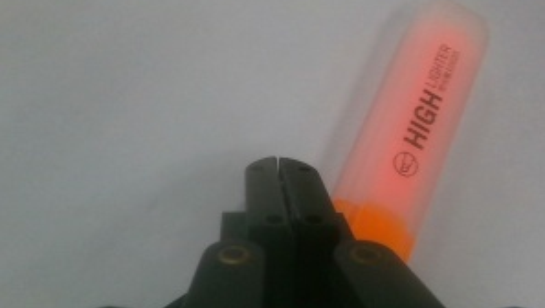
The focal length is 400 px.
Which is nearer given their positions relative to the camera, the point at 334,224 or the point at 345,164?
the point at 334,224

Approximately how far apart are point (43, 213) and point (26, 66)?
45 mm

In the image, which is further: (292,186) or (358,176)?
(358,176)

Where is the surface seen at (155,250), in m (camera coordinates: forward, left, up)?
(0.105, 0.032, -0.026)

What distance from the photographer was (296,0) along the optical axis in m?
0.142

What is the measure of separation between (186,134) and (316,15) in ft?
0.209

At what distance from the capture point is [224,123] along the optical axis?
12.1 centimetres

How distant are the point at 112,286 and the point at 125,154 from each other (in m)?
0.036

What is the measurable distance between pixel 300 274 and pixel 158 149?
0.058 meters

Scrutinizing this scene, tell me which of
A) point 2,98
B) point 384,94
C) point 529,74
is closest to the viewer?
point 2,98

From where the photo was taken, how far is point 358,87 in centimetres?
13.6

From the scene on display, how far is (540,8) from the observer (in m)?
0.166

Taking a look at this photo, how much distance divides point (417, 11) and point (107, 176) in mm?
123

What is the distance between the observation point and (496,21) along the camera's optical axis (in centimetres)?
15.9

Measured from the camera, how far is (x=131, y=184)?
109 mm

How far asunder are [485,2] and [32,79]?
16.3cm

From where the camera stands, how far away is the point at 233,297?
0.059 meters

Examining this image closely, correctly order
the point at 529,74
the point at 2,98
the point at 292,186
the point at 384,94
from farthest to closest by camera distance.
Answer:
the point at 529,74 > the point at 384,94 > the point at 2,98 > the point at 292,186

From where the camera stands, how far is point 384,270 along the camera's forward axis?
69 millimetres

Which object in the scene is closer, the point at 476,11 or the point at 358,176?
the point at 358,176

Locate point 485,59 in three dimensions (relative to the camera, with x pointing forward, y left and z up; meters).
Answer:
(0.152, -0.076, 0.034)

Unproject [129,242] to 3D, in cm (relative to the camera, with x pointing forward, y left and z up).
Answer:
(10.4, 3.9, -2.4)

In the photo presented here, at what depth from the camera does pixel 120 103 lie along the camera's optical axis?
0.116m
